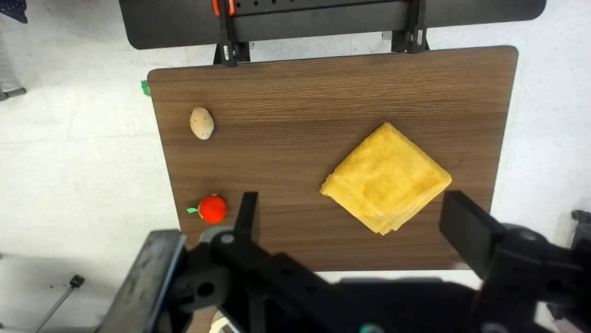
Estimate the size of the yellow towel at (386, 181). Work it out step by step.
Real size ≈ 17.2 cm
Opposite edges: (354, 215), (419, 148)
Size in pixels = sqrt((419 - 354)^2 + (215 - 148)^2) = 93 px
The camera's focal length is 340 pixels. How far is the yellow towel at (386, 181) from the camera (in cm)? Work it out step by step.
Depth = focal length * real size / size in pixels = 340 * 17.2 / 93 = 62.9 cm
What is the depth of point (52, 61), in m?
1.27
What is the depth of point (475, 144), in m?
0.60
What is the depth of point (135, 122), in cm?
134.1
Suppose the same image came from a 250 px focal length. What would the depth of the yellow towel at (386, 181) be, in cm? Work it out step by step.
Depth = focal length * real size / size in pixels = 250 * 17.2 / 93 = 46.2 cm
